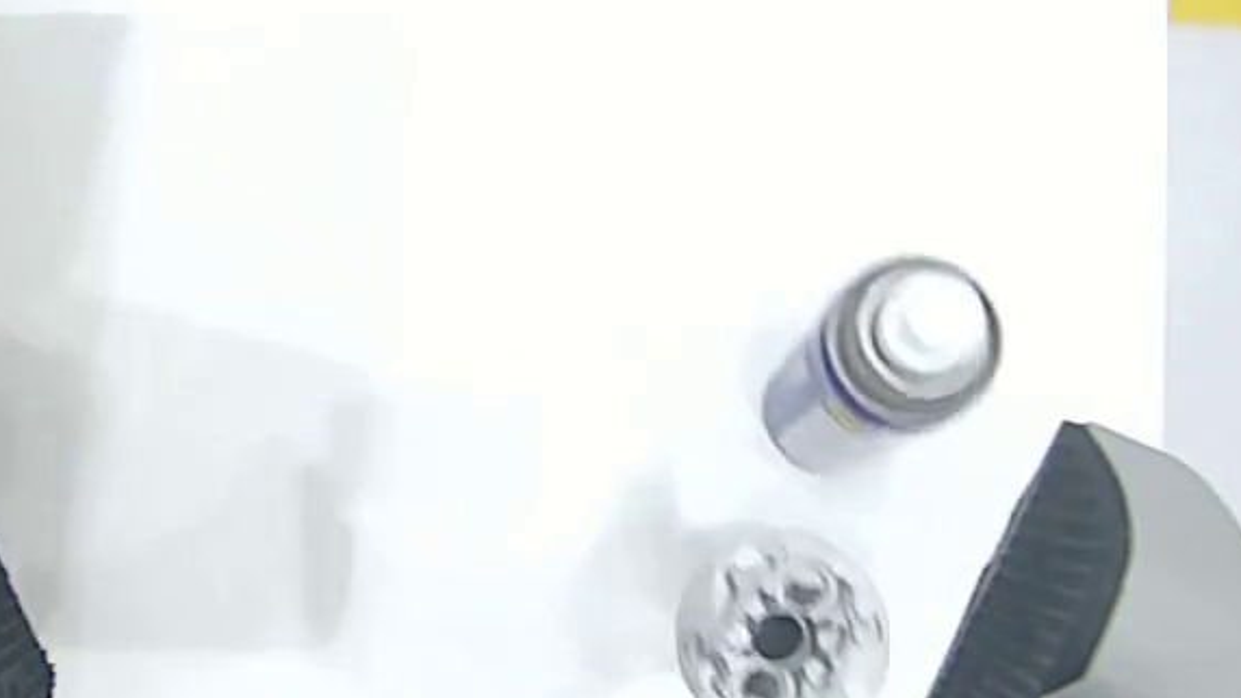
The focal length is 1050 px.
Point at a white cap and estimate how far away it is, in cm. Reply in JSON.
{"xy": [929, 319], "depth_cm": 24.8}
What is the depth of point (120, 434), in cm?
36.2
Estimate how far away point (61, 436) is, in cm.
36.3
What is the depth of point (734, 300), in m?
0.36
